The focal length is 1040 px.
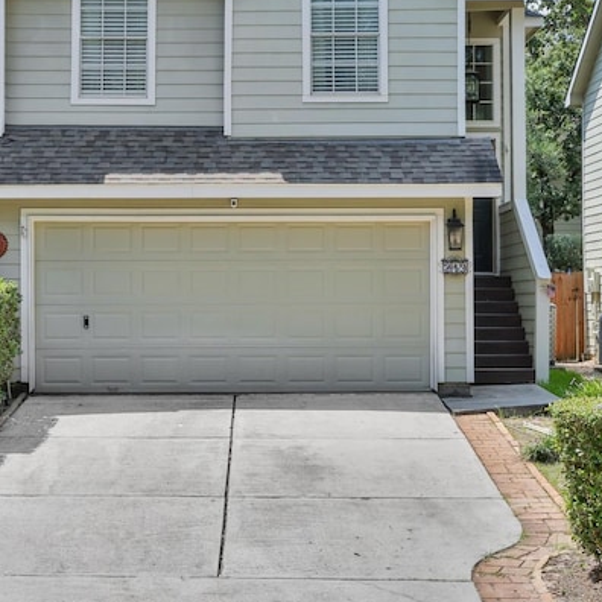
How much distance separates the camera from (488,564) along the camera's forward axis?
22.6 feet

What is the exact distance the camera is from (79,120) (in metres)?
12.7

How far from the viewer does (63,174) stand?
11.8 metres

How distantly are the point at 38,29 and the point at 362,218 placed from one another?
4665mm

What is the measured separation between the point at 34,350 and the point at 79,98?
3166mm

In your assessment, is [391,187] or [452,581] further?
[391,187]

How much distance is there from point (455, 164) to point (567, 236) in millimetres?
18401

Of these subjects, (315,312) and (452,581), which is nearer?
(452,581)

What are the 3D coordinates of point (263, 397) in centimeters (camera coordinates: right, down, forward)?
(-44, 112, 1217)

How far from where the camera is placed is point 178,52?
42.0ft

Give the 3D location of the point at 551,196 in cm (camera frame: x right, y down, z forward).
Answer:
(646, -270, 2705)

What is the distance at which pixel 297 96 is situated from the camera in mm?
12656

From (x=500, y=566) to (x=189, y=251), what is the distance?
6640mm

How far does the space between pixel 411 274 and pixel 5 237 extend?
16.0ft

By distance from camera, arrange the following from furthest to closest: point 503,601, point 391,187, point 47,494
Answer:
point 391,187 > point 47,494 > point 503,601

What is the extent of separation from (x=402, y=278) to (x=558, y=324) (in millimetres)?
7160

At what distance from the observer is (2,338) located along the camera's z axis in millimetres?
10875

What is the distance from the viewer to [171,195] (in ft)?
38.4

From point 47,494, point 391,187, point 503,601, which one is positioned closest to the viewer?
point 503,601

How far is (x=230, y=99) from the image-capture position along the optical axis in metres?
12.6

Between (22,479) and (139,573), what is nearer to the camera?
(139,573)

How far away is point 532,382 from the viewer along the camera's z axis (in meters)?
13.0

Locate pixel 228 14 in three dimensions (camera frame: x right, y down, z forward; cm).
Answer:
(-89, -352, 1257)
